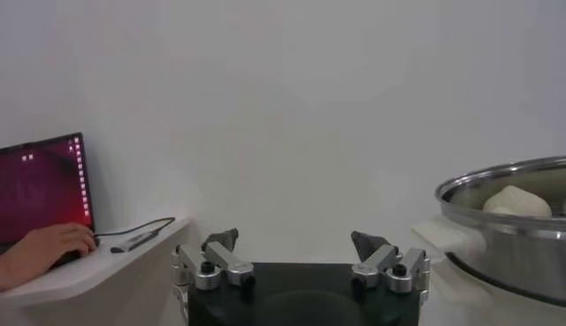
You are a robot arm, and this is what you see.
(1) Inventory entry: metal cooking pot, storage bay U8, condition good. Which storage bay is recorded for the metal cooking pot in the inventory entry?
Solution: The recorded storage bay is U8.
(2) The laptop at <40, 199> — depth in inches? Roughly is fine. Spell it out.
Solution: Twenty-eight inches
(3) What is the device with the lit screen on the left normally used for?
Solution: Computing tasks
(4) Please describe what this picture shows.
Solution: The picture shows a gripper's two metal jaws before a plain pale wall, with a person's hand at a laptop on the left and a metal pot containing a whitish object on the right.
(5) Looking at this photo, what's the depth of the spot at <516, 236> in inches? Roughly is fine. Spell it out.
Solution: Ten inches
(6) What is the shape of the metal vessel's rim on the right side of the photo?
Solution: Round
